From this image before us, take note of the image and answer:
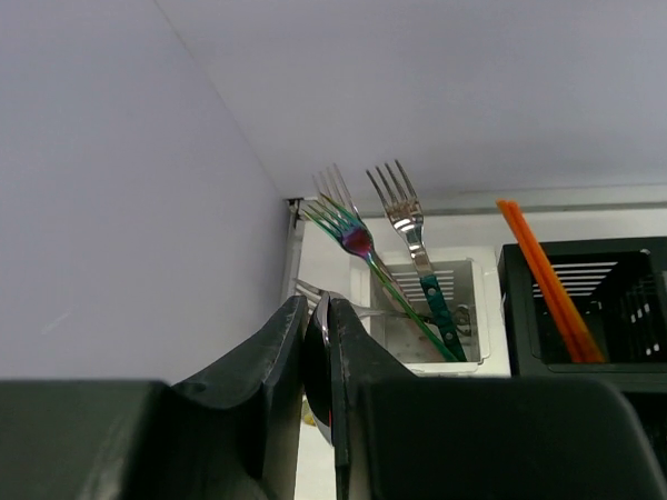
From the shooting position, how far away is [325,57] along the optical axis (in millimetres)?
352

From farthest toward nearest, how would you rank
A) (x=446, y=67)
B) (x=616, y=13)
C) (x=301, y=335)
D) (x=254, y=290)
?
(x=254, y=290) > (x=446, y=67) > (x=616, y=13) > (x=301, y=335)

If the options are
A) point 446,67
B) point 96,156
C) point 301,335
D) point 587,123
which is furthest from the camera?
point 587,123

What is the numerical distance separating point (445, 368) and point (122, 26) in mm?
314

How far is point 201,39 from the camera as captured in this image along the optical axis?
0.35 metres

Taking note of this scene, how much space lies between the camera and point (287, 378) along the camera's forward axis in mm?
96

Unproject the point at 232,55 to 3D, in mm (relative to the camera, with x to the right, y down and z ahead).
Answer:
(-83, -161, 360)

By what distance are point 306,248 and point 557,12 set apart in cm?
31.9

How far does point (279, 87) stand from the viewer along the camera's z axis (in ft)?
1.26

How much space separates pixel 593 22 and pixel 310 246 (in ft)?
1.07

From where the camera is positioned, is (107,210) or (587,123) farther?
(587,123)

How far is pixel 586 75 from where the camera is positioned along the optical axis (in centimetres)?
33.9

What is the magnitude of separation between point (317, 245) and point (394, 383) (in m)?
0.47

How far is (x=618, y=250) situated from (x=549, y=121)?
0.15m

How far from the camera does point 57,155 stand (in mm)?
245

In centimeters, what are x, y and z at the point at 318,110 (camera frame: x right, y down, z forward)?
(-1.4, -12.9, 40.5)

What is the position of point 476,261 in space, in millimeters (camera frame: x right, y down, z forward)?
(101, 8, 308)

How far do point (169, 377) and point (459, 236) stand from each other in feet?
1.02

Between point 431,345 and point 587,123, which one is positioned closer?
point 431,345

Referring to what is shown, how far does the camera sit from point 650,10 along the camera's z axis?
29.1cm

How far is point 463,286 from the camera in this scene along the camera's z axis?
0.33m

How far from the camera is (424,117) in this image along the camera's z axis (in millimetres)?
398

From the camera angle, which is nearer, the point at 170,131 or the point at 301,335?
the point at 301,335
